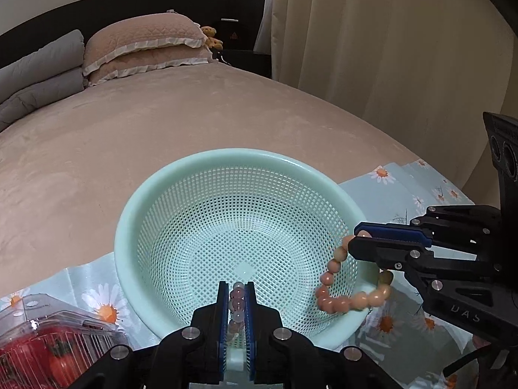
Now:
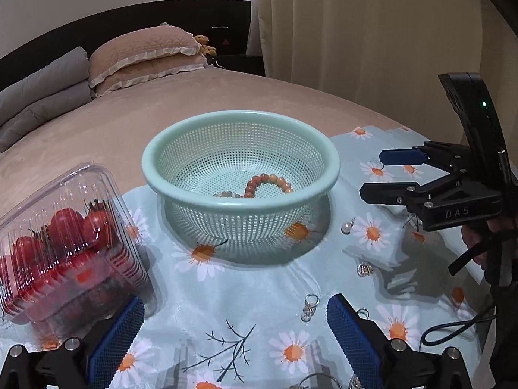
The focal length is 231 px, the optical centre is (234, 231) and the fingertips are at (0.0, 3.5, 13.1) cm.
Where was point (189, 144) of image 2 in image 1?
[181, 195]
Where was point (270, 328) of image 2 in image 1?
out of view
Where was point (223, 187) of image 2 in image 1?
[222, 258]
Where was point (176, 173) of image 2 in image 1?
[165, 226]
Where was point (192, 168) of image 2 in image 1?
[184, 222]
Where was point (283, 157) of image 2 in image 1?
[296, 211]
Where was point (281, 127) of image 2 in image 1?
[293, 177]
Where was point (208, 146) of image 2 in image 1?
[206, 192]
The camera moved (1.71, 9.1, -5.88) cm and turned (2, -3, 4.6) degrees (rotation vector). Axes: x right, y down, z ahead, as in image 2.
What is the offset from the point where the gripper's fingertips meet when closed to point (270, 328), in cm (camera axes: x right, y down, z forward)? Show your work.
Match in image 1: out of view, so can't triangulate
Depth ≈ 17.5 cm
Right of the camera ≈ 3.0 cm
Down from the camera ≈ 7.9 cm
From the fingertips = (right, down, depth) − fingertips = (3.0, 7.9, 17.5) − (0.0, 3.5, 13.1) = (3.0, 4.4, 4.4) cm
If I closed now, would that point be between the fingertips? no
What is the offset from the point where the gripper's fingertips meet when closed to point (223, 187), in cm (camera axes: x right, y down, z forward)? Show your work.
Match in image 1: (222, 258)
Lens distortion: small
With the camera's turn undone = (222, 258) rotated by (-2, 3, -4.6) degrees = (237, 267)
Disparity in y = 267 − 187 = 80 px
Pixels from centre = 267 − 231 = 36 px
Depth = (focal length × move down − pixels from centre × move ahead) ÷ disparity = (231 × 9.1 − 36 × (-5.88)) ÷ 80 = (2102.1 − (-211.68)) ÷ 80 = 2313.78 ÷ 80 = 28.9 cm
Right of the camera = (x − centre x) × depth ÷ focal length = (223 − 234) × 28.9 ÷ 231 = -1.4 cm
Down from the camera = (y − centre y) × depth ÷ focal length = (187 − 231) × 28.9 ÷ 231 = -5.5 cm
From the fingertips = (right, down, depth) − fingertips = (-1.4, -5.5, 28.9) − (0.0, 3.5, 13.1) = (-1.4, -9.0, 15.8) cm
If I closed now, would that point be between the fingertips? no
